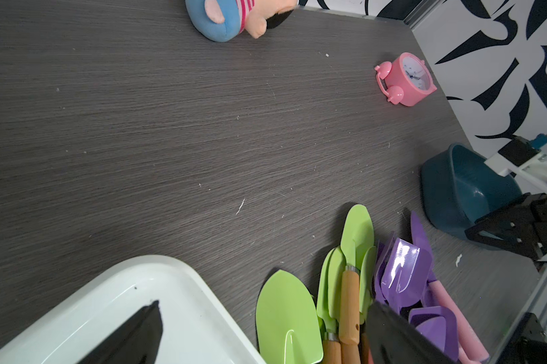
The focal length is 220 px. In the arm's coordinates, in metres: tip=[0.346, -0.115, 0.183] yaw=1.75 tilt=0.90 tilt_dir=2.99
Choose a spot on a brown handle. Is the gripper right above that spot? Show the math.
Brown handle: pixel (350, 281)
Going straight down, the gripper lands at: (213, 303)
Error right in the image ≈ 0.184 m
Error up in the image ≈ 0.016 m
Image right, in the arm's axes = (cos(yaw), sin(yaw)) = (cos(1.75), sin(1.75)) = (-0.178, 0.984)
Image up, in the arm's axes = (-sin(yaw), cos(yaw)) = (-0.984, -0.178)
Move = error right · image right + error up · image up = 0.184 · (-0.178, 0.984) + 0.016 · (-0.984, -0.178) = (-0.048, 0.178) m
Target = tip + move = (0.346, -0.115) + (-0.048, 0.178) = (0.298, 0.063) m
Length of the move = √((-0.048)² + 0.178²) = 0.184 m
Lined up (within 0.02 m)? 0.184 ≥ 0.02, so no
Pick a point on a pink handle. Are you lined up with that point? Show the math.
Pink handle: pixel (468, 339)
Going straight down, the gripper lands at: (213, 303)
Error right in the image ≈ 0.376 m
Error up in the image ≈ -0.058 m
Image right, in the arm's axes = (cos(yaw), sin(yaw)) = (cos(1.75), sin(1.75)) = (-0.178, 0.984)
Image up, in the arm's axes = (-sin(yaw), cos(yaw)) = (-0.984, -0.178)
Move = error right · image right + error up · image up = 0.376 · (-0.178, 0.984) + (-0.058) · (-0.984, -0.178) = (-0.010, 0.380) m
Target = tip + move = (0.346, -0.115) + (-0.010, 0.380) = (0.336, 0.265) m
Length of the move = √((-0.010)² + 0.380²) = 0.380 m
Lined up (within 0.02 m)? 0.380 ≥ 0.02, so no
